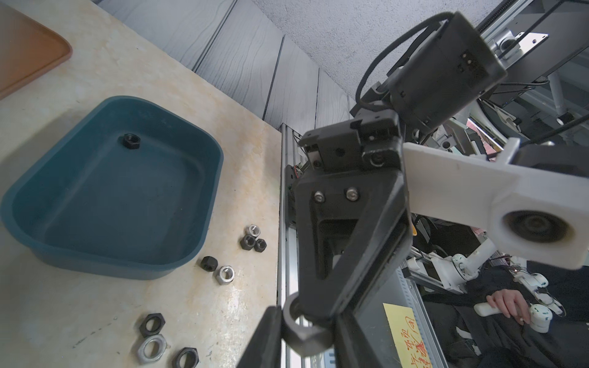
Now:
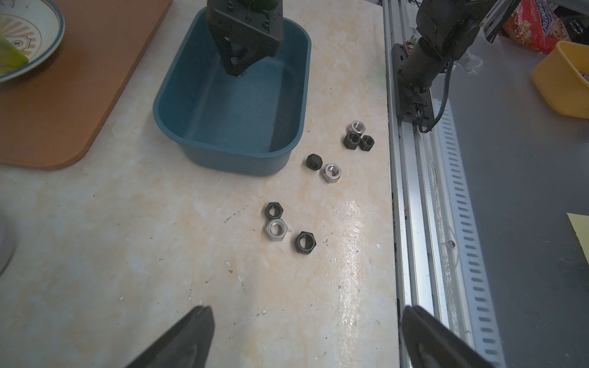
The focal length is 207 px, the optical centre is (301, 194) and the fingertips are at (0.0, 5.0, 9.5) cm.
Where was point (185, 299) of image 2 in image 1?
out of view
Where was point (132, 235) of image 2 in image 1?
out of view
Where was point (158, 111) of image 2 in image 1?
[12, 207]
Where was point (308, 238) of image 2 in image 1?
[190, 355]
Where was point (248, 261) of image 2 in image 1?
out of view
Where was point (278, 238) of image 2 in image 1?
[151, 361]
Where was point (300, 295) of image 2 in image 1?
out of view
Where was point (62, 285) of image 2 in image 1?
out of view
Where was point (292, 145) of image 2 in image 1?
[188, 258]
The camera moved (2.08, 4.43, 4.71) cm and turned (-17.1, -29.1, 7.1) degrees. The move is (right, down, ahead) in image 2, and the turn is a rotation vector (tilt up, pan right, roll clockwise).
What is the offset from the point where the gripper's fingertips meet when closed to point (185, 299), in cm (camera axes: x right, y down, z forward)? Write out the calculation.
Match in image 1: out of view, so can't triangulate
Depth ≈ 21.1 cm
Right of the camera ≈ -11.9 cm
Down from the camera ≈ 10.0 cm
Offset = (right, down, depth) - fingertips = (-11.9, 10.0, 21.1) - (0.0, 5.0, 9.5) = (-11.9, 5.0, 11.6) cm
Between the fingers? no
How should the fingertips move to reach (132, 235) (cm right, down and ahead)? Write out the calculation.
Match in image 1: out of view, so can't triangulate
Depth ≈ 22.4 cm
Right of the camera ≈ -18.4 cm
Down from the camera ≈ 4.1 cm
Offset = (right, down, depth) - fingertips = (-18.4, 4.1, 22.4) - (0.0, 5.0, 9.5) = (-18.4, -0.9, 12.9) cm
Between the fingers? no
